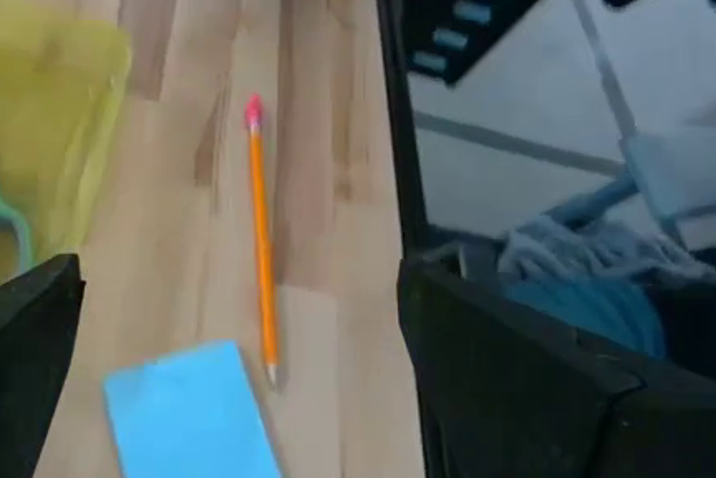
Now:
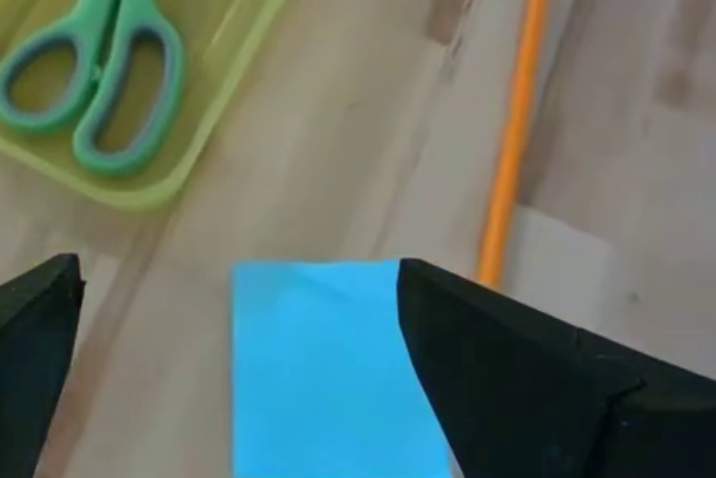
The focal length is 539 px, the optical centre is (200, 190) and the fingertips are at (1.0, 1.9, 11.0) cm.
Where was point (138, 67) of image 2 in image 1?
out of view
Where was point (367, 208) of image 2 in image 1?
[184, 311]
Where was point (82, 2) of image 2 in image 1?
out of view
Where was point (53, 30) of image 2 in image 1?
out of view
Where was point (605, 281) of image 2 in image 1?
[338, 325]
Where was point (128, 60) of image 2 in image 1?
out of view
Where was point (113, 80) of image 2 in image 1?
out of view
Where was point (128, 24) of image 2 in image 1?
out of view
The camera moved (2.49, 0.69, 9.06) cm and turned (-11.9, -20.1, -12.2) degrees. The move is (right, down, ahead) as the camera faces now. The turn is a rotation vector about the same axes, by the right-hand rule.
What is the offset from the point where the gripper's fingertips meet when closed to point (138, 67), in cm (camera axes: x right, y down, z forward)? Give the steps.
In image 1: out of view, so can't triangulate
Estimated depth ≈ 23.6 cm
Right of the camera = (x - centre x) · depth / focal length = (138 - 200) · 23.6 / 539 = -2.7 cm
Down from the camera = (y - centre y) · depth / focal length = (67 - 190) · 23.6 / 539 = -5.4 cm
Offset = (right, down, depth) - fingertips = (-2.7, -5.4, 23.6) - (1.0, 1.9, 11.0) = (-3.7, -7.3, 12.6) cm
Is that point where the fingertips would close? no
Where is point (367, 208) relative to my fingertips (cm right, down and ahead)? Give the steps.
In image 1: (184, 311)
Lens distortion: small
Without the rotation = (184, 311) rotated by (11.9, 20.1, 12.2) degrees = (362, 214)
Shift in y = 214 - 208 = 6 px, too small to triangulate
Estimated depth ≈ 22.2 cm
Right of the camera = (x - centre x) · depth / focal length = (367 - 200) · 22.2 / 539 = 6.9 cm
Down from the camera = (y - centre y) · depth / focal length = (208 - 190) · 22.2 / 539 = 0.7 cm
Offset = (right, down, depth) - fingertips = (6.9, 0.7, 22.2) - (1.0, 1.9, 11.0) = (5.9, -1.2, 11.2) cm
Is that point where the fingertips would close? no
